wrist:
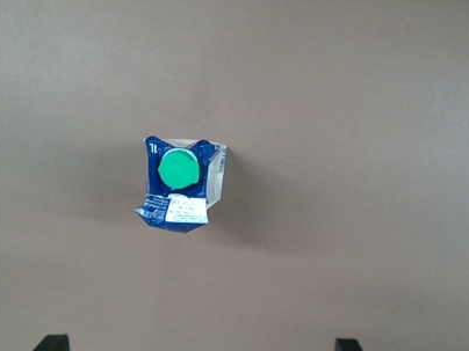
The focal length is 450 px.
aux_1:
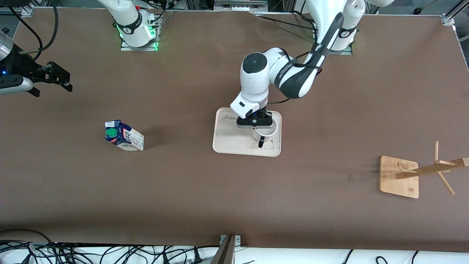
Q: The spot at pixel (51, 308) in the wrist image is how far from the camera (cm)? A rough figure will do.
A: 59 cm
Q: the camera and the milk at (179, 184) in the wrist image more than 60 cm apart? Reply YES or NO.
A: NO
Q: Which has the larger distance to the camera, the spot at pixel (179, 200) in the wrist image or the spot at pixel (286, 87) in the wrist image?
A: the spot at pixel (286, 87) in the wrist image
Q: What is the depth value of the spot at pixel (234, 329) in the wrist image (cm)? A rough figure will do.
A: 59 cm
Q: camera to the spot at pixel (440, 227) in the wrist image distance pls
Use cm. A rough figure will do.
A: 57 cm
